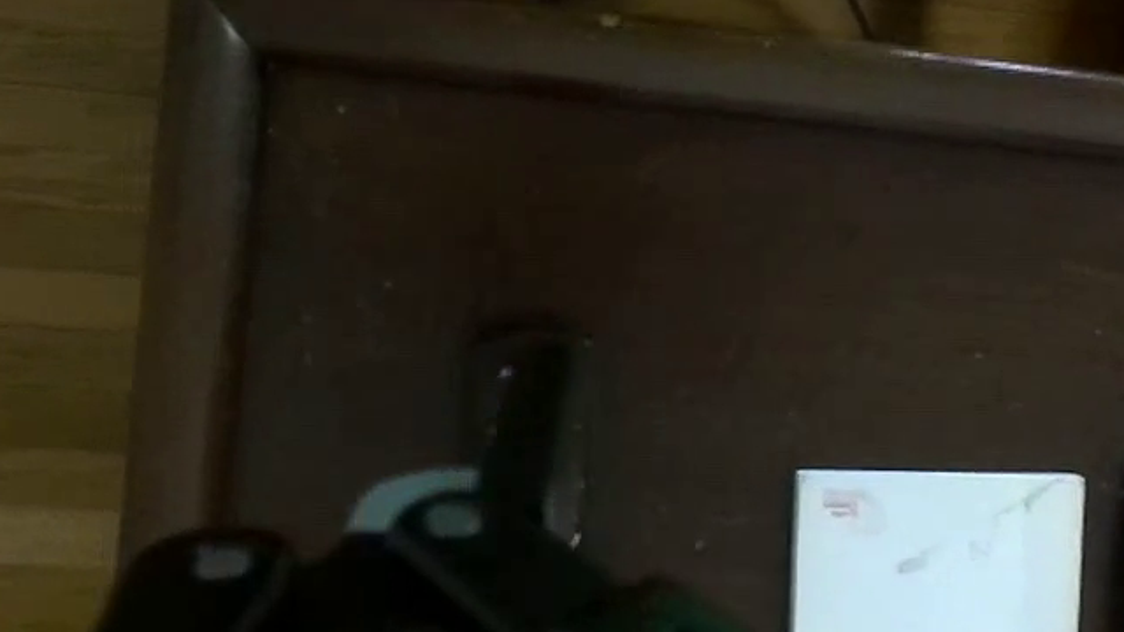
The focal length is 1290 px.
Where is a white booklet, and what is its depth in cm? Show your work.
Pixel: (935, 557)
Endpoints: (794, 581), (1079, 587)
Apparent size = sqrt((1079 - 794)^2 + (587 - 581)^2) = 285 px
True size ≈ 12.2 cm
Distance from the camera = focal length * true size / apparent size = 1290 * 12.2 / 285 = 55.2 cm
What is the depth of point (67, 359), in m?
1.174
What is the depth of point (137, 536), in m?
0.473
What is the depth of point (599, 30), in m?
0.505
